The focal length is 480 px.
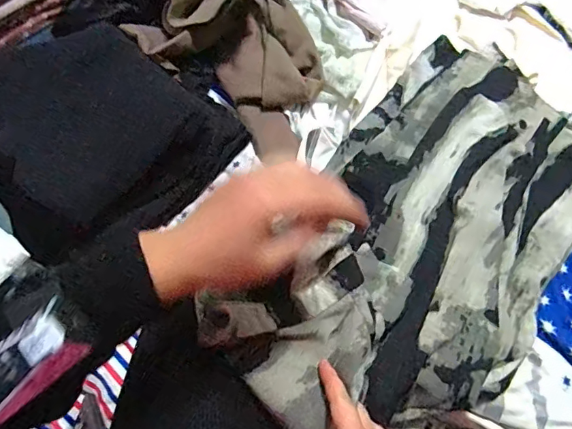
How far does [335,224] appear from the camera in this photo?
443mm

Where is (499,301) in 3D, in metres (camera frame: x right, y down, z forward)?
(0.208, 0.084, 0.467)

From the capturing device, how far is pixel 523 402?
436 millimetres

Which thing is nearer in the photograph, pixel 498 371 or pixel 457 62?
pixel 498 371

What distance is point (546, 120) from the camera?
2.031 ft

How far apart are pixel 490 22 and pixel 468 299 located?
43.3cm

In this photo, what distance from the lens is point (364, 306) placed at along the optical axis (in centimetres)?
41.4

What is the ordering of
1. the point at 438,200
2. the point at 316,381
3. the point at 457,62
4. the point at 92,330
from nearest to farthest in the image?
the point at 92,330
the point at 316,381
the point at 438,200
the point at 457,62

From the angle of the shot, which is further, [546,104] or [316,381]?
[546,104]

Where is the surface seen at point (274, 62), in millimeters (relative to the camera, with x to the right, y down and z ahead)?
(-16, -208, 654)

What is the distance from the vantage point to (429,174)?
545mm

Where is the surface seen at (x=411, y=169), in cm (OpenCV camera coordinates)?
(14.3, -5.2, 54.3)

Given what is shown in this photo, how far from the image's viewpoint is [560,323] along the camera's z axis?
525mm

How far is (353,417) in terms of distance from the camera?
1.205ft

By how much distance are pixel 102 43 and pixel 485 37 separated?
20.49 inches

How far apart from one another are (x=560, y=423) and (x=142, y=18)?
74.3 cm

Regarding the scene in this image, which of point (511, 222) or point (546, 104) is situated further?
point (546, 104)

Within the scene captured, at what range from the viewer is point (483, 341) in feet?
1.416

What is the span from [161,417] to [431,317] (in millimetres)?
248

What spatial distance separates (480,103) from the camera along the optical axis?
584mm

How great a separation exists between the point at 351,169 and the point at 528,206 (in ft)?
0.719

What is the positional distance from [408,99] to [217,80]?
280 mm

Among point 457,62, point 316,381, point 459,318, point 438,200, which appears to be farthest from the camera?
point 457,62
